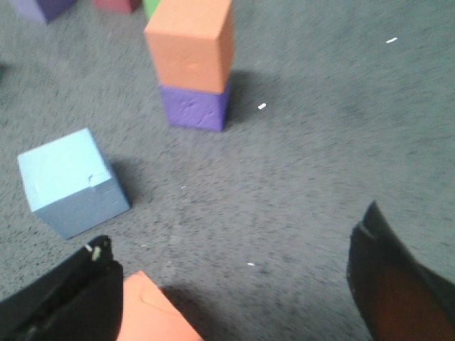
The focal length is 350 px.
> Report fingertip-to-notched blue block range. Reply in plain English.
That's about 20.9 centimeters.
